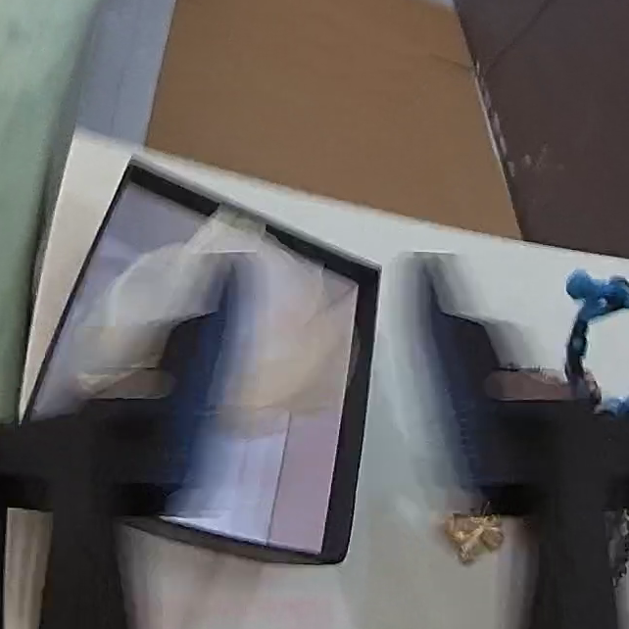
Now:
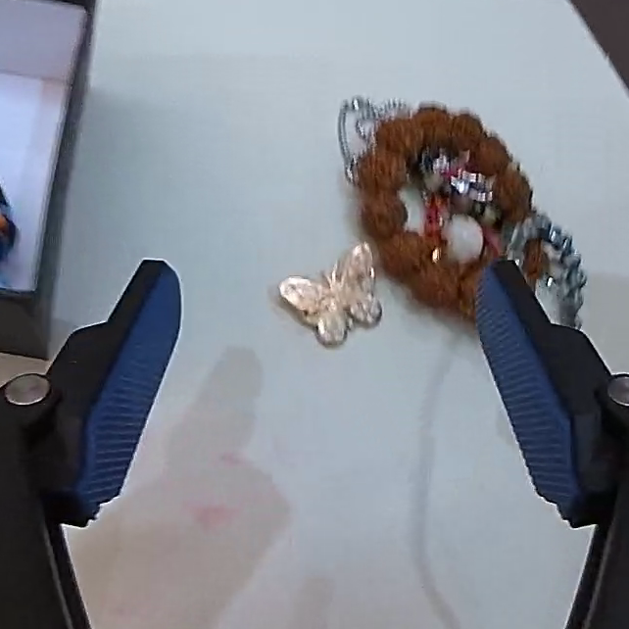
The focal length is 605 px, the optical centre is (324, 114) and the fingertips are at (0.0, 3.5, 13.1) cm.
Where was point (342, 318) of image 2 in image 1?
[479, 543]
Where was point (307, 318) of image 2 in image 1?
[457, 541]
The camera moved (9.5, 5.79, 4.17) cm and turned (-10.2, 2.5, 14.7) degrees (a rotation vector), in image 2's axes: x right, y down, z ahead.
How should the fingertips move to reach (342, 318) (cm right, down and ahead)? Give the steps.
In image 1: (479, 543)
Lens distortion: too large to triangulate
Depth by eye: about 21.0 cm
Right of the camera: about 0.7 cm
Down from the camera: about 7.4 cm
From the fingertips = (right, down, depth) - fingertips = (0.7, 7.4, 21.0) - (0.0, 3.5, 13.1) = (0.7, 3.9, 7.9) cm
Would closing now pinch that exact spot? no
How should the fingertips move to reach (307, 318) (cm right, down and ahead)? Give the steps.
In image 1: (457, 541)
Lens distortion: too large to triangulate
Depth by eye: about 20.6 cm
Right of the camera: about -0.6 cm
Down from the camera: about 7.2 cm
From the fingertips = (right, down, depth) - fingertips = (-0.6, 7.2, 20.6) - (0.0, 3.5, 13.1) = (-0.6, 3.7, 7.5) cm
Would closing now pinch that exact spot? no
